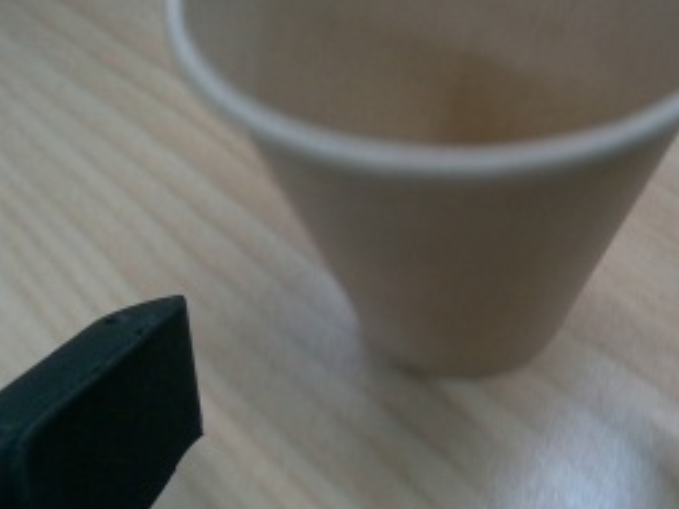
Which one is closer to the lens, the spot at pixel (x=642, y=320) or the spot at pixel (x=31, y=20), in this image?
The spot at pixel (x=642, y=320).
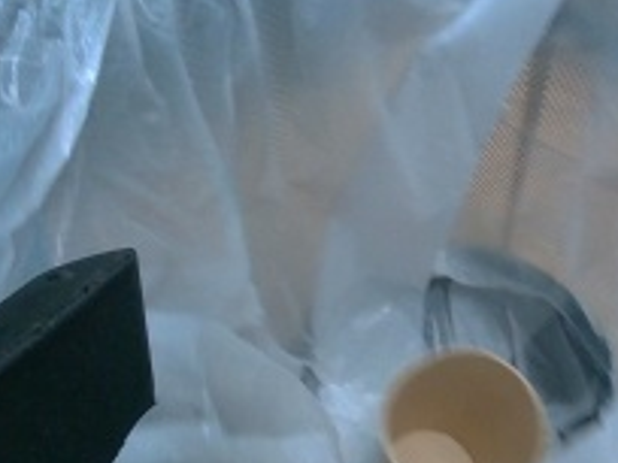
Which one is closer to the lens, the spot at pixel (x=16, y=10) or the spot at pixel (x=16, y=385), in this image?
The spot at pixel (x=16, y=385).
